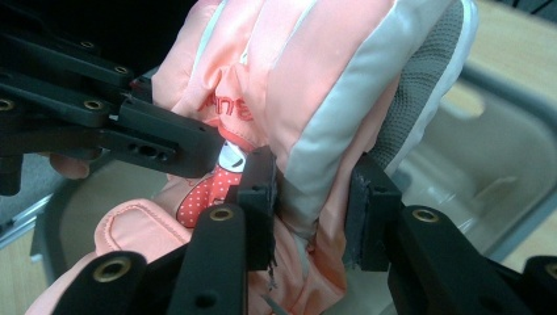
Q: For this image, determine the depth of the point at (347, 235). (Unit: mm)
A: 88 mm
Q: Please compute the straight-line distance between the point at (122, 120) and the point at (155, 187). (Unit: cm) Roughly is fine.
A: 14 cm
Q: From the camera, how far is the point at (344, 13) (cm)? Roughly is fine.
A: 6 cm
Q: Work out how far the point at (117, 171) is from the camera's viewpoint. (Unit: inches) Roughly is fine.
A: 8 in
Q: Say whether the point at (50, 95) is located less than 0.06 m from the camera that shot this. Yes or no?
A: No
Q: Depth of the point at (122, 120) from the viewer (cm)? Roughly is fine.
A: 10 cm
